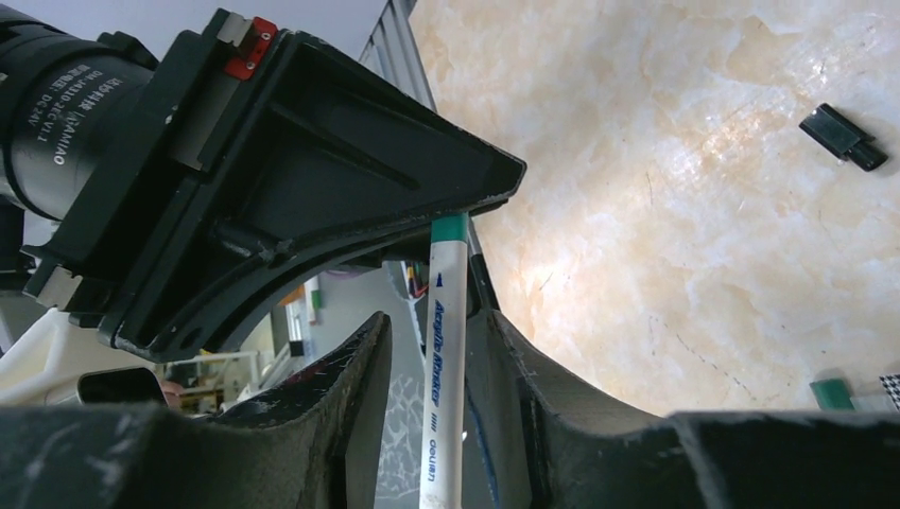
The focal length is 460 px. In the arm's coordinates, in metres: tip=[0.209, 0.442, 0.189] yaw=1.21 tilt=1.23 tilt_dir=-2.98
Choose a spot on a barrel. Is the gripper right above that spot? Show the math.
Barrel: pixel (444, 362)
Where the gripper would land: (700, 312)
Offset right in the picture ≈ 0.013 m, after correcting for the viewing angle (in raw pixels, the point is left of the landing spot)
Offset up in the picture ≈ -0.011 m
Picture right, in the arm's axes = (cos(yaw), sin(yaw)) = (cos(1.21), sin(1.21)) = (0.353, 0.936)
Picture up, in the arm's axes = (-sin(yaw), cos(yaw)) = (-0.936, 0.353)
Move = offset right × picture right + offset up × picture up = 0.013 × (0.353, 0.936) + (-0.011) × (-0.936, 0.353) = (0.015, 0.008) m
New position = tip + move = (0.209, 0.442) + (0.015, 0.008) = (0.224, 0.450) m
Length of the move = √(0.015² + 0.008²) = 0.017 m
Lined up (within 0.02 m)? 0.017 < 0.02, so yes
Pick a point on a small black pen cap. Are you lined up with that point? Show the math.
Small black pen cap: pixel (844, 136)
Where the gripper would land: (700, 312)
Offset right in the picture ≈ 0.071 m
Offset up in the picture ≈ 0.076 m
Picture right, in the arm's axes = (cos(yaw), sin(yaw)) = (cos(1.21), sin(1.21)) = (0.353, 0.936)
Picture up, in the arm's axes = (-sin(yaw), cos(yaw)) = (-0.936, 0.353)
Move = offset right × picture right + offset up × picture up = 0.071 × (0.353, 0.936) + 0.076 × (-0.936, 0.353) = (-0.046, 0.093) m
New position = tip + move = (0.209, 0.442) + (-0.046, 0.093) = (0.163, 0.535) m
Length of the move = √((-0.046)² + 0.093²) = 0.104 m
Lined up (within 0.02 m)? 0.104 ≥ 0.02, so no
